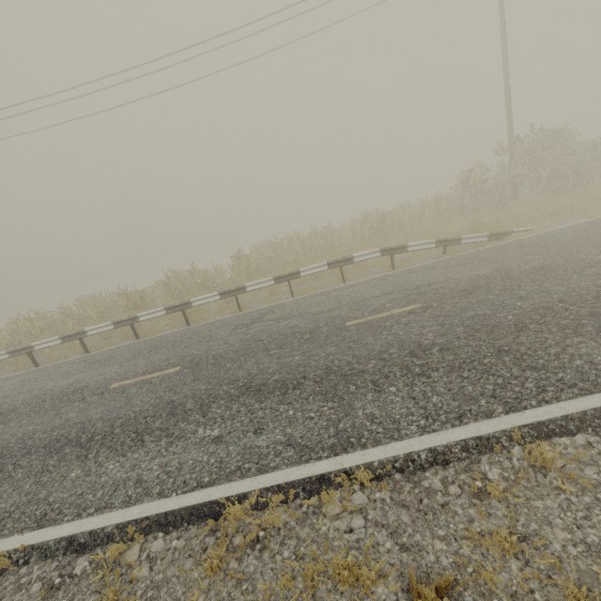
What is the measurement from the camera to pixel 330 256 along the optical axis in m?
16.0

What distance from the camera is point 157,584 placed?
3025mm

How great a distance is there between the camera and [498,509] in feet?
9.35

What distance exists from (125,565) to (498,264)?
954 centimetres

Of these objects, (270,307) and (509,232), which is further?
(509,232)

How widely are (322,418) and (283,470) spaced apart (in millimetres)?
922

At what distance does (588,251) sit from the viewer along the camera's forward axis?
24.0ft

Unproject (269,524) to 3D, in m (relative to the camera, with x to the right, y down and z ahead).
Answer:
(-0.34, 2.45, 3.28)

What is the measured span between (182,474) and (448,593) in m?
3.25

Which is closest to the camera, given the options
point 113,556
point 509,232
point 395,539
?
point 395,539

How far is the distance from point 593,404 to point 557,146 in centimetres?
1670

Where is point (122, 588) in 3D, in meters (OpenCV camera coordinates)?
(-1.82, 2.95, 3.08)

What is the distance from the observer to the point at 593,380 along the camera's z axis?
12.3 feet

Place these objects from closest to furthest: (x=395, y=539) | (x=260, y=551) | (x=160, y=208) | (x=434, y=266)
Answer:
(x=395, y=539), (x=260, y=551), (x=434, y=266), (x=160, y=208)

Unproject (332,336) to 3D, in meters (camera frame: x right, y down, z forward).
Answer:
(0.71, 0.80, 6.61)

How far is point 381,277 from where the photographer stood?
10094 mm

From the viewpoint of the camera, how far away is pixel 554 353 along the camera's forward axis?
434 centimetres

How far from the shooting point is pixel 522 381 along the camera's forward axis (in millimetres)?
4020

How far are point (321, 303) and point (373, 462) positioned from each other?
18.9ft

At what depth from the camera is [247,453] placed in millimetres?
4133

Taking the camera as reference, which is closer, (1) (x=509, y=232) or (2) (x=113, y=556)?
(2) (x=113, y=556)

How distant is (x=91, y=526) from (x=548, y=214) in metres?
16.4

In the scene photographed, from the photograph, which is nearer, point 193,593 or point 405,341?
point 193,593
